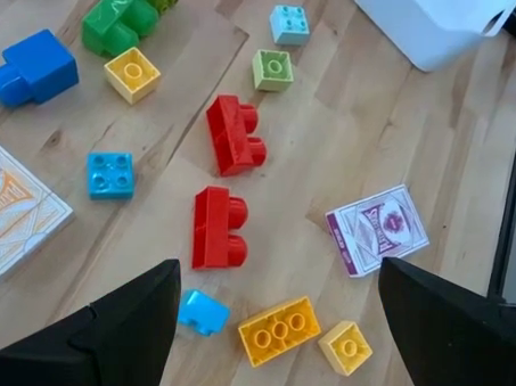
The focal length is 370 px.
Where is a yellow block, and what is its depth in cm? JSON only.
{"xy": [343, 345], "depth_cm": 30.9}
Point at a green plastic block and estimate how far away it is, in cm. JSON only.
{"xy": [272, 64], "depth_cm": 35.1}
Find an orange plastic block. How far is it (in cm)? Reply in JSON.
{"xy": [283, 326], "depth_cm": 29.5}
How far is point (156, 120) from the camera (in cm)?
32.1
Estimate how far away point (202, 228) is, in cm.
29.0
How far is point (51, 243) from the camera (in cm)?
27.1
